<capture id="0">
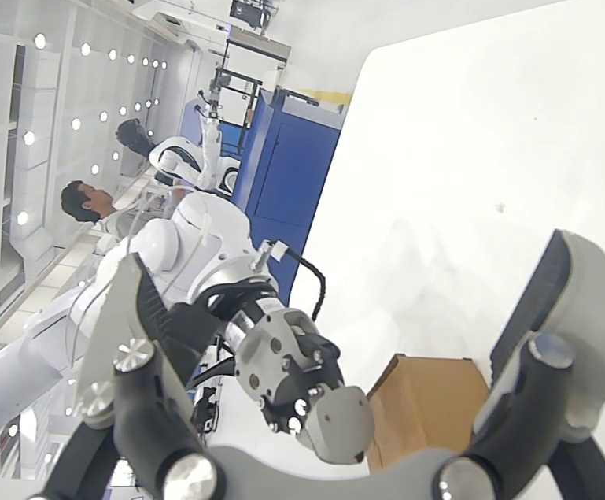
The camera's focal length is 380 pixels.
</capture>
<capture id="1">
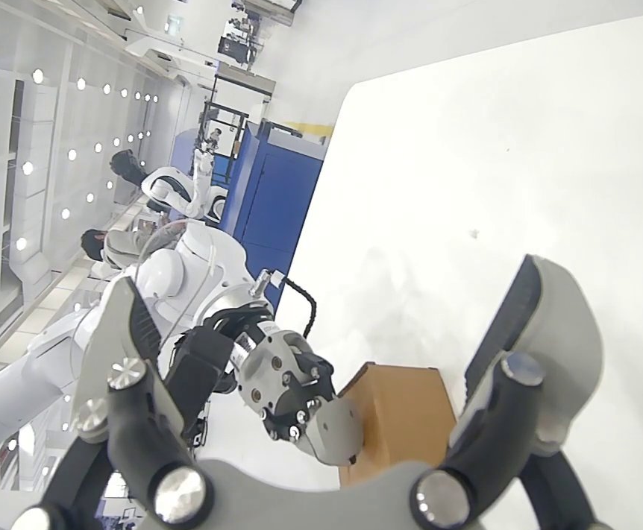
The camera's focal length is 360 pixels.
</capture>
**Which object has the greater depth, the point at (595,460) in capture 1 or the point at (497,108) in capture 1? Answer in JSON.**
{"result": "point at (497,108) in capture 1"}

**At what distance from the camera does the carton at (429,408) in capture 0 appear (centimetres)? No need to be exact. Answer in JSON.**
{"result_cm": 28}

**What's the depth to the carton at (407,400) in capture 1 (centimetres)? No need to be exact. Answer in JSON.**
{"result_cm": 30}

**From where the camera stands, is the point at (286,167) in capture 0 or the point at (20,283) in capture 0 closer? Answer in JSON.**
{"result": "point at (286,167) in capture 0"}

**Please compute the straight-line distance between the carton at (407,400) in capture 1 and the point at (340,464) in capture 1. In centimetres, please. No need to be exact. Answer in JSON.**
{"result_cm": 7}

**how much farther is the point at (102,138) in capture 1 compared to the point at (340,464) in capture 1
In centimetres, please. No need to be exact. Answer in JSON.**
{"result_cm": 551}

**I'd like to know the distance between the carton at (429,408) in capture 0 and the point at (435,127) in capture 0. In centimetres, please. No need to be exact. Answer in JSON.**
{"result_cm": 32}

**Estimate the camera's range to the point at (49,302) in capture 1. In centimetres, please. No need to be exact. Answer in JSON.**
{"result_cm": 545}

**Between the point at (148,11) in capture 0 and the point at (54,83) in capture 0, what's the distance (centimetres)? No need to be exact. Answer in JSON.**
{"result_cm": 186}

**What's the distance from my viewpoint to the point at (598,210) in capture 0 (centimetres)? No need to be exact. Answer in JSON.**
{"result_cm": 24}

